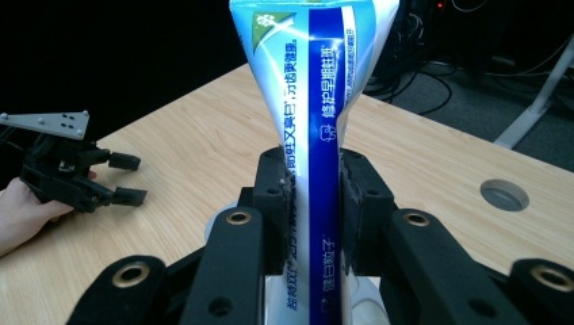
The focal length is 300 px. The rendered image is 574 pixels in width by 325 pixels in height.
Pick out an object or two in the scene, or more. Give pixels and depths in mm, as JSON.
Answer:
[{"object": "wooden table", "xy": [196, 136], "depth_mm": 499}, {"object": "tube", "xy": [314, 129], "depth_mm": 88}]

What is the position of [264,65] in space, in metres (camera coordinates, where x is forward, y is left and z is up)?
(0.090, 0.007, 0.030)

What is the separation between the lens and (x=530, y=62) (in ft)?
4.930

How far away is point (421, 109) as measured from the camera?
58.27 inches

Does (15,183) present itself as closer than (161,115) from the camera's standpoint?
Yes

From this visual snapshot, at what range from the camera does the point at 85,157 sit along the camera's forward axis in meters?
0.389

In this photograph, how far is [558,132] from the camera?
126.7cm

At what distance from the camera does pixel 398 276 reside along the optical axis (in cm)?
6.8

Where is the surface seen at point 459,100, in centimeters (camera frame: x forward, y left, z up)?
(148.8, -88.1, 31.2)

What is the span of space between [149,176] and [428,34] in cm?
171.8

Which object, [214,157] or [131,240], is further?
[214,157]

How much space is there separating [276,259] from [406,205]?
1.015ft

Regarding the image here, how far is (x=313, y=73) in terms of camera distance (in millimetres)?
86

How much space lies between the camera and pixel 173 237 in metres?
0.358

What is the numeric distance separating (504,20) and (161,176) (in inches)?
53.60

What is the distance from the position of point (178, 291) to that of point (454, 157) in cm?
41.7

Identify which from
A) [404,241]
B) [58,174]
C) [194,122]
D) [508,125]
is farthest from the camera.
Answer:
[508,125]

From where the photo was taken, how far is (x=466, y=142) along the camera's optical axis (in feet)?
1.353
